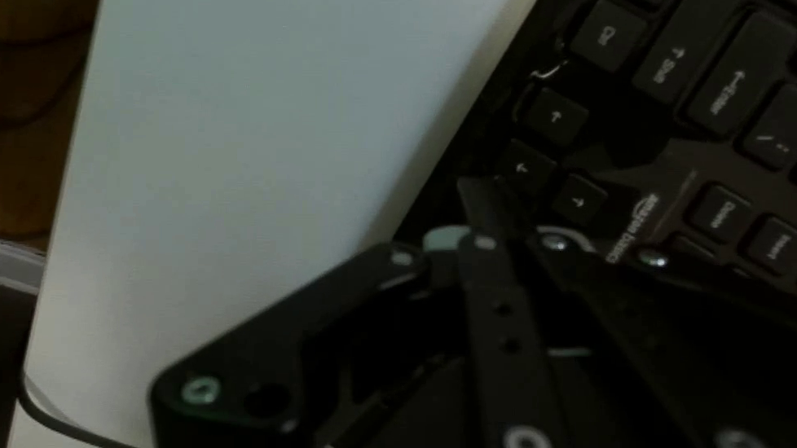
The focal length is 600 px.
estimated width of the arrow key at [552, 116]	0.7 inches
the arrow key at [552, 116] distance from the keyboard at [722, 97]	2.0 inches
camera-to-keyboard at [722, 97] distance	7.1 inches
